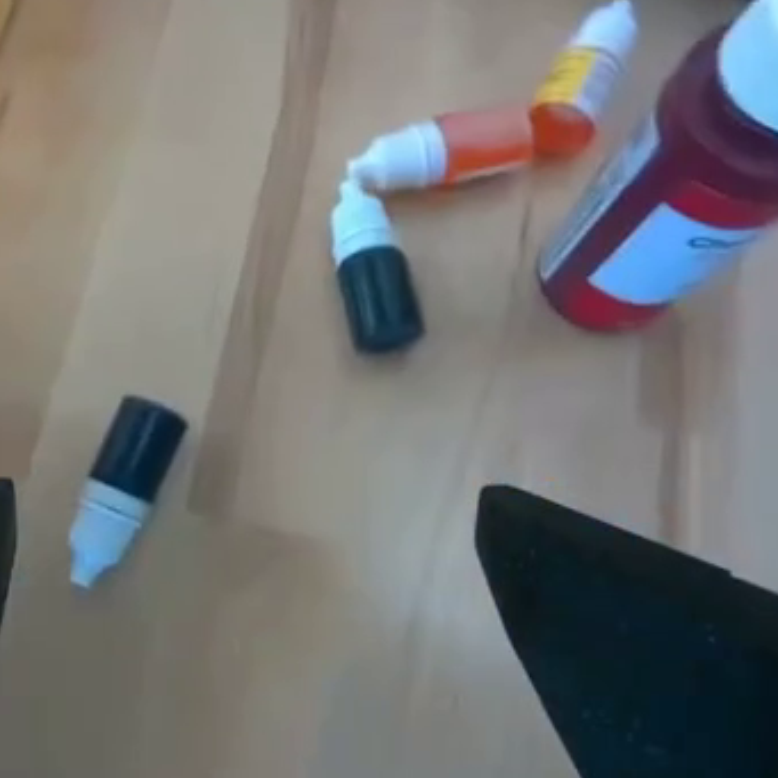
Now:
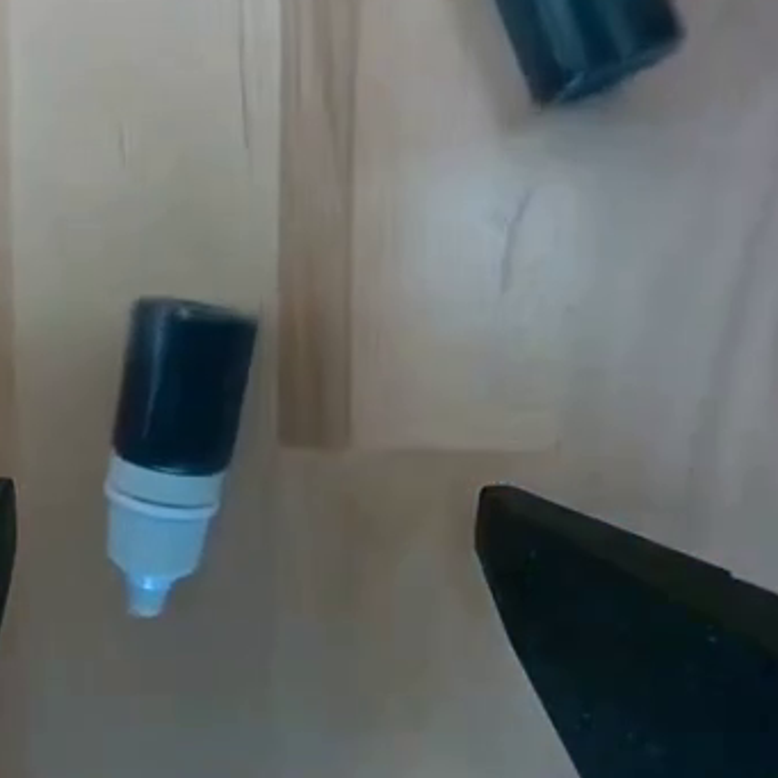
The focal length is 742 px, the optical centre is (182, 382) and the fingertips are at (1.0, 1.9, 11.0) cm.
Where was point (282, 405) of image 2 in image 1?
[192, 486]
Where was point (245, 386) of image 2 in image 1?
[174, 458]
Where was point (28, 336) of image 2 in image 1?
[56, 412]
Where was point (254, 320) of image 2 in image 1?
[187, 422]
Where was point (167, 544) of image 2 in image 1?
[108, 535]
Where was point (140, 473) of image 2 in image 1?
[103, 489]
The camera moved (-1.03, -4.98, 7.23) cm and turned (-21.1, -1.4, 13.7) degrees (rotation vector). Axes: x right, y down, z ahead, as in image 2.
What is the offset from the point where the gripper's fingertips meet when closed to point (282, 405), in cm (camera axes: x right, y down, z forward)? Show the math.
Match in image 1: (192, 486)
Lens distortion: small
With the camera's turn undone = (192, 486) rotated by (21.1, 1.4, -13.7) degrees = (202, 204)
Parallax in y = 204 - 405 = -201 px
Pixels from centre = 204 - 382 = -178 px
Depth = (focal length * move down - pixels from centre * move ahead) / parallax = (742 * (-4.98) - (-178) * 7.23) / (-201) = (-3695.16 - (-1286.94)) / (-201) = -2408.22 / (-201) = 12.0 cm
Right of the camera = (x - centre x) * depth / focal length = (282 - 182) * 12.0 / 742 = 1.6 cm
Down from the camera = (y - centre y) * depth / focal length = (405 - 382) * 12.0 / 742 = 0.4 cm
Offset = (right, down, depth) - fingertips = (1.6, 0.4, 12.0) - (1.0, 1.9, 11.0) = (0.6, -1.5, 1.0) cm
Is that point where the fingertips would close? no
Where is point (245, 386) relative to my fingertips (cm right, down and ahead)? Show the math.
Match in image 1: (174, 458)
Lens distortion: small
With the camera's turn undone = (174, 458) rotated by (21.1, 1.4, -13.7) degrees = (177, 180)
Parallax in y = 180 - 386 = -206 px
Pixels from centre = 180 - 382 = -202 px
Depth = (focal length * move down - pixels from centre * move ahead) / parallax = (742 * (-4.98) - (-202) * 7.23) / (-206) = (-3695.16 - (-1460.46)) / (-206) = -2234.7 / (-206) = 10.8 cm
Right of the camera = (x - centre x) * depth / focal length = (245 - 182) * 10.8 / 742 = 0.9 cm
Down from the camera = (y - centre y) * depth / focal length = (386 - 382) * 10.8 / 742 = 0.1 cm
Offset = (right, down, depth) - fingertips = (0.9, 0.1, 10.8) - (1.0, 1.9, 11.0) = (-0.1, -1.8, -0.2) cm
Is that point where the fingertips would close? maybe
